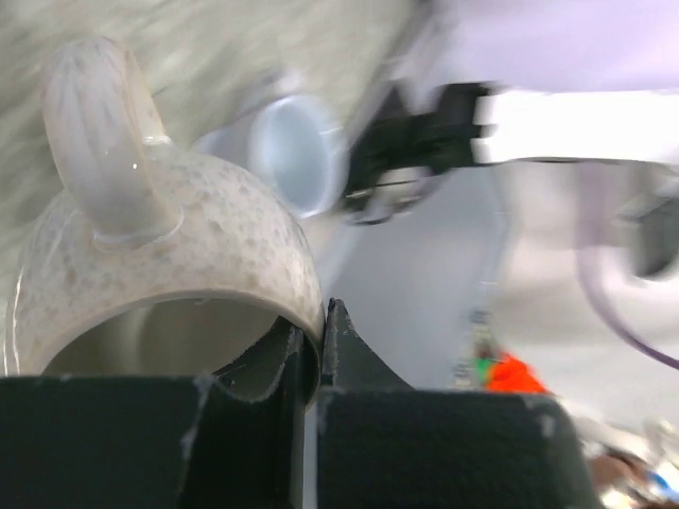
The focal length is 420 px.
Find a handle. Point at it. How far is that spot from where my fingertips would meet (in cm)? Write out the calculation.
Where the fingertips would meet: at (321, 306), depth ~ 14.9 cm
Handle: at (100, 113), depth ~ 7.9 cm
Forward = object depth - fingertip depth = 7.9 - 14.9 = -7.0 cm
Right of the fingertips ~ -4.0 cm
Down from the fingertips ~ -4.5 cm
Straight-line distance = sqrt(forward**2 + right**2 + down**2) = sqrt((-7.0)**2 + (-4.0)**2 + (-4.5)**2) = 9.2 cm
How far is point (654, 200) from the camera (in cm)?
62.5
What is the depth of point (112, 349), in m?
0.138
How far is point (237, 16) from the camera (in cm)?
36.0
